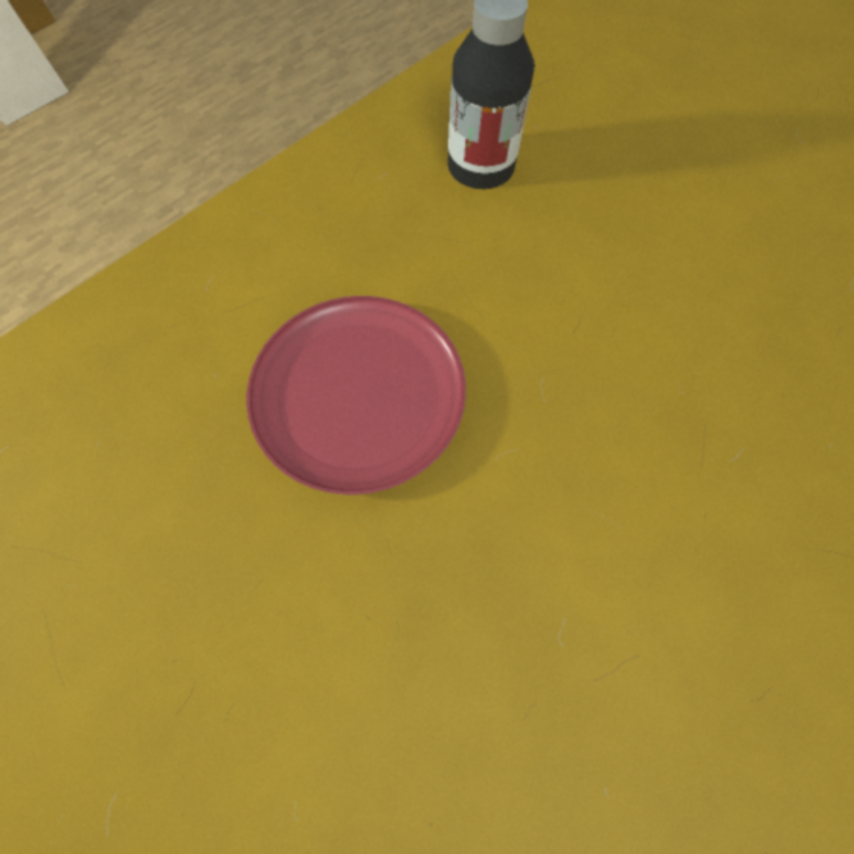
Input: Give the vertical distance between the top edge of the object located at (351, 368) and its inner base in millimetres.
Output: 9
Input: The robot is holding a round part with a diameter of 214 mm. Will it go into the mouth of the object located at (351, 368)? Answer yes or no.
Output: No
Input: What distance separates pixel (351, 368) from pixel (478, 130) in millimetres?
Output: 178
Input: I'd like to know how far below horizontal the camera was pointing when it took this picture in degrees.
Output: 69
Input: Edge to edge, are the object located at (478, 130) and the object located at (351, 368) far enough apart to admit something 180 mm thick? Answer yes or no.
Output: No
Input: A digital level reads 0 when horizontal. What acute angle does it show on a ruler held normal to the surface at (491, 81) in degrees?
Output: 31
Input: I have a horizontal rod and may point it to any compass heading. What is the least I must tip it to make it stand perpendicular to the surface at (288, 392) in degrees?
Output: 90
